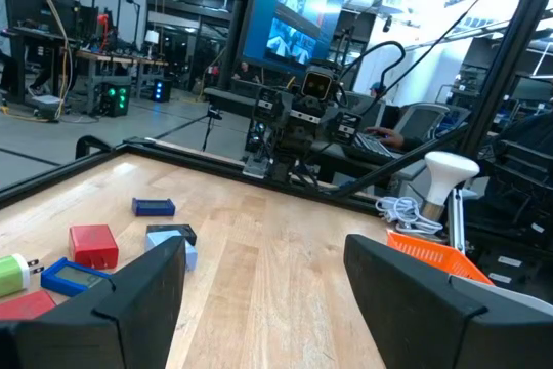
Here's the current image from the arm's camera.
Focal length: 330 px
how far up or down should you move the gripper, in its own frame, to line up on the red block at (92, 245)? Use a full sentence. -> The gripper's vertical error to the red block at (92, 245), expressed in its own frame, is 129 millimetres down.
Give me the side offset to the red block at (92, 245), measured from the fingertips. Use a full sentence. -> I need to move sideways to line up with the red block at (92, 245), and the move is 166 millimetres to the left.
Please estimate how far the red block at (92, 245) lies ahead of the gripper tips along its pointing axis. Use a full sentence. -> In the pointing direction, the distance still to close between the jaws and the red block at (92, 245) is 225 millimetres.
